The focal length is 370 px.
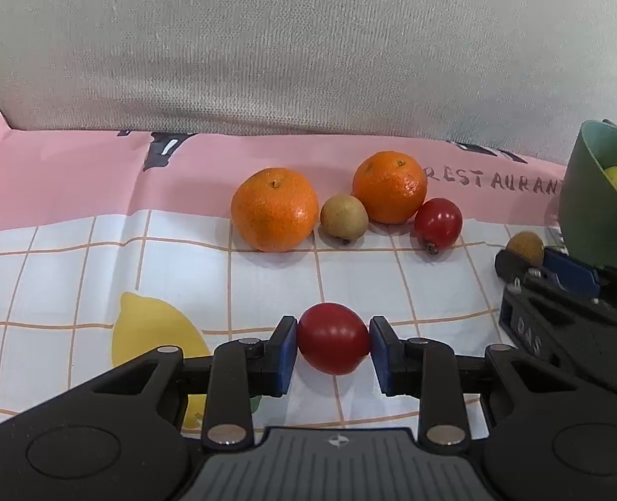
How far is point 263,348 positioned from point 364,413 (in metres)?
0.080

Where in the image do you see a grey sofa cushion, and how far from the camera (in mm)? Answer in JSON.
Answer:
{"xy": [285, 28], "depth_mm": 258}

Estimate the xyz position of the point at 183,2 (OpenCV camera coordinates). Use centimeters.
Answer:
(-10.3, -19.2, 23.5)

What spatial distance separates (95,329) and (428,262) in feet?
0.625

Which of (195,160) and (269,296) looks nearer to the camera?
(269,296)

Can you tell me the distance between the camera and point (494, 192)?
0.887 feet

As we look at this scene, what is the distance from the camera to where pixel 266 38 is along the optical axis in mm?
261

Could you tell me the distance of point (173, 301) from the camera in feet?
0.579

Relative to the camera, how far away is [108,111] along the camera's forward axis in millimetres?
278

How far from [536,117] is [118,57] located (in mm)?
409

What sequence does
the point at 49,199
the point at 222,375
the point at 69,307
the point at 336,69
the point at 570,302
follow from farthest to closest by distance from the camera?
the point at 336,69 > the point at 49,199 > the point at 69,307 > the point at 570,302 > the point at 222,375

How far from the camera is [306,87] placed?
0.949 feet

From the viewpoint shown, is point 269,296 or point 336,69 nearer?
point 269,296

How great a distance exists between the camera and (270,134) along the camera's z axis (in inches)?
12.22

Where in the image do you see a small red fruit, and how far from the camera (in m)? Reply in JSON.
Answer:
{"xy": [332, 337], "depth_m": 0.135}

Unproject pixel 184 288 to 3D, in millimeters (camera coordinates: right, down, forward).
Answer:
(-64, 20, 182)

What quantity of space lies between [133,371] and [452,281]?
18.2 centimetres

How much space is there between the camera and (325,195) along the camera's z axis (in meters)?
0.239

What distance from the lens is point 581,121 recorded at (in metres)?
0.329
